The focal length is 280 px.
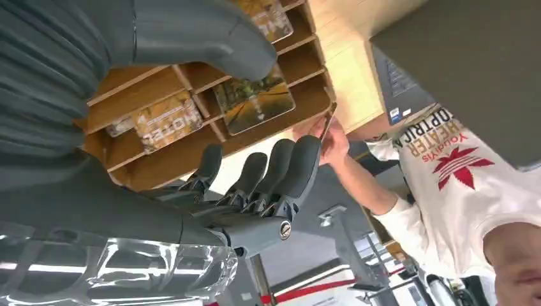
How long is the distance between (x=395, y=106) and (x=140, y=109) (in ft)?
1.45

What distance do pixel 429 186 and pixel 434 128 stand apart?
6.51 inches

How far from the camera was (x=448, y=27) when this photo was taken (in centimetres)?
29.2

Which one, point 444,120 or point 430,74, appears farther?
point 444,120

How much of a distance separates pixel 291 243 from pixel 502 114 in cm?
405.8

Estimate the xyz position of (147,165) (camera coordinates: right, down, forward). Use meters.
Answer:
(-0.112, 0.009, 0.250)

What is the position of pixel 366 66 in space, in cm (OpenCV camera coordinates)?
(14.2, -13.2, 40.9)

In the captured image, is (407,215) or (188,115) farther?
(407,215)

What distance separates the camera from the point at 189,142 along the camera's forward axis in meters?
0.25

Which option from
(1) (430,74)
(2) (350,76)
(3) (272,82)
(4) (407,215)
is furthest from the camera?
(4) (407,215)

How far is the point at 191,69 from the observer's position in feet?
0.66

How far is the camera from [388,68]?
40.9 cm

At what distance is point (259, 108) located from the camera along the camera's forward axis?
20.0 centimetres

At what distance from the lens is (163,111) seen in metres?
0.21

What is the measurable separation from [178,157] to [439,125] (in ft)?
2.52

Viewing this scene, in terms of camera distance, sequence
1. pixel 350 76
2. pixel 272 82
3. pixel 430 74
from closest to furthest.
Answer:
pixel 272 82
pixel 430 74
pixel 350 76

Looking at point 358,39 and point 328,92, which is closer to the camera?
point 328,92

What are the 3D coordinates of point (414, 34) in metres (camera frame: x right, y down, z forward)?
(0.167, -0.141, 0.318)

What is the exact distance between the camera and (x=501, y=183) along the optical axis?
626mm

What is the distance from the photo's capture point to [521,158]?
180mm

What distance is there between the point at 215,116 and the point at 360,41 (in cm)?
24.9

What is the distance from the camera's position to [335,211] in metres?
3.45

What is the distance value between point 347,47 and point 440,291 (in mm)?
1796
